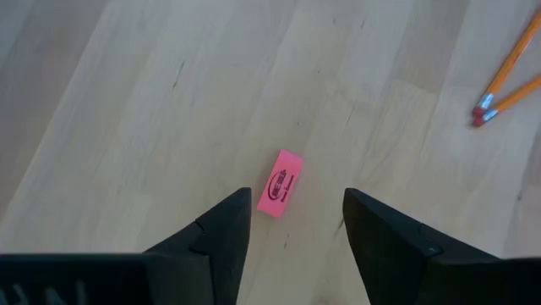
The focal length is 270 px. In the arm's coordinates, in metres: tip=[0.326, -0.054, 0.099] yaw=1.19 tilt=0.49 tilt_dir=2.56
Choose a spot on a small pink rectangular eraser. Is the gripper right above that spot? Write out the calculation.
Small pink rectangular eraser: at (288, 165)
Spot straight below the gripper: (272, 198)
Offset right in the image ≈ 0.013 m
Offset up in the image ≈ 0.025 m
Image right, in the arm's axes = (cos(yaw), sin(yaw)) = (cos(1.19), sin(1.19)) = (0.372, 0.928)
Image up, in the arm's axes = (-sin(yaw), cos(yaw)) = (-0.928, 0.372)
Move = offset right * image right + offset up * image up = 0.013 * (0.372, 0.928) + 0.025 * (-0.928, 0.372) = (-0.018, 0.021) m
New position = tip + move = (0.326, -0.054) + (-0.018, 0.021) = (0.308, -0.033) m
Distance to move = sqrt((-0.018)^2 + 0.021^2) = 0.028 m
Lined up (within 0.02 m)? 0.028 >= 0.02, so no
